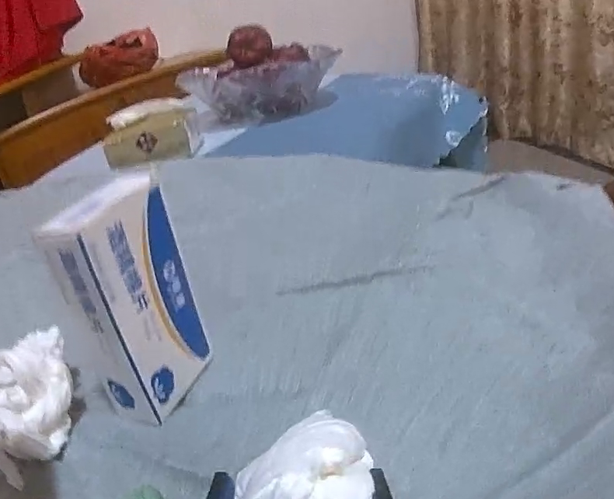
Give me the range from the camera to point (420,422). approximately 18.9 centimeters
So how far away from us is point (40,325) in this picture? approximately 31.2 centimeters
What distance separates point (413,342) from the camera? approximately 23.4 centimeters
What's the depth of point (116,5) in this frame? approximately 149.7 centimeters
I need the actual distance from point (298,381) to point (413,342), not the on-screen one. approximately 6.1 centimeters
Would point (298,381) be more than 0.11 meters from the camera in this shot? yes
